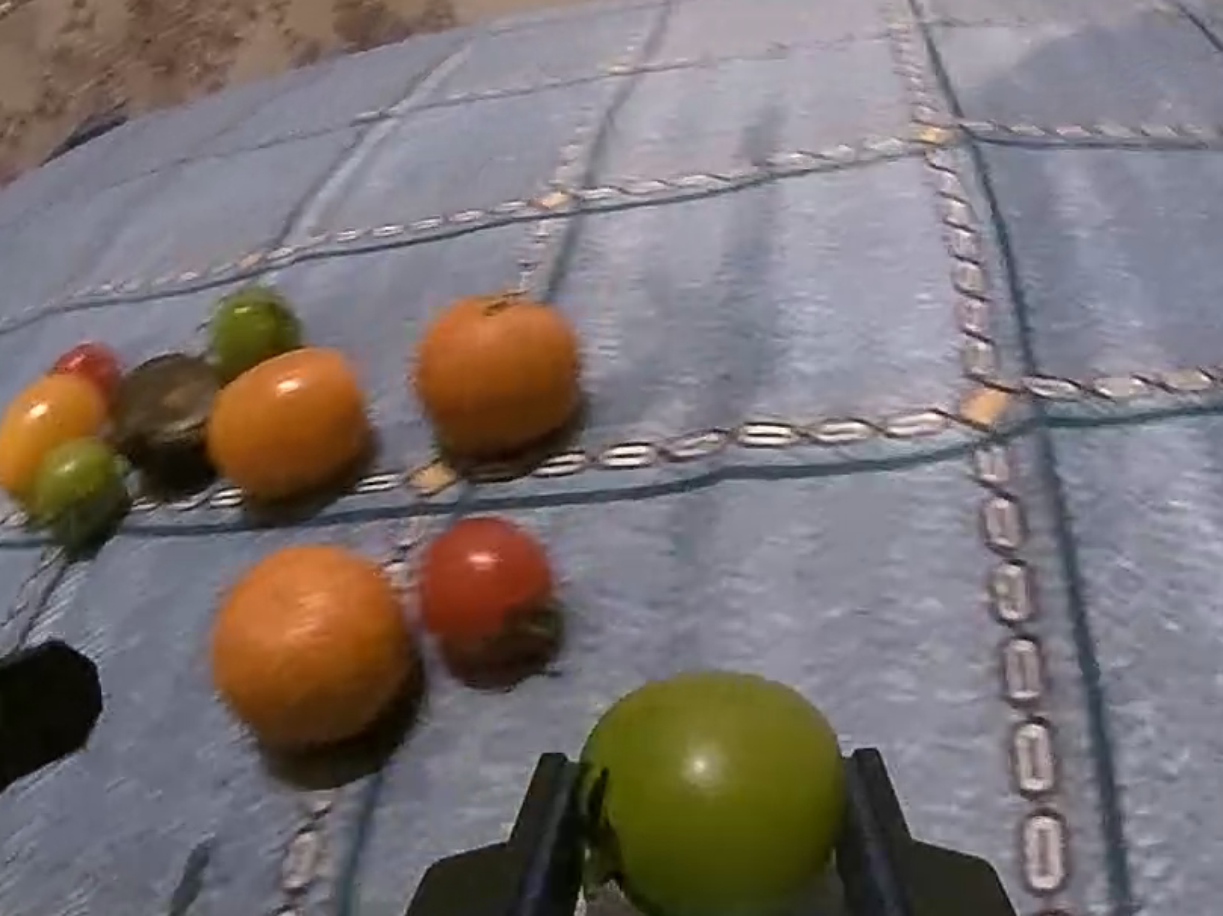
Question: The red tomato near (487,584) or the green tomato near (714,782), which one's closer?
Answer: The green tomato.

Question: Before the grasp: does the red tomato near (487,584) fit within a 0.049 m grip aperture? Answer yes or no.
Answer: Yes.

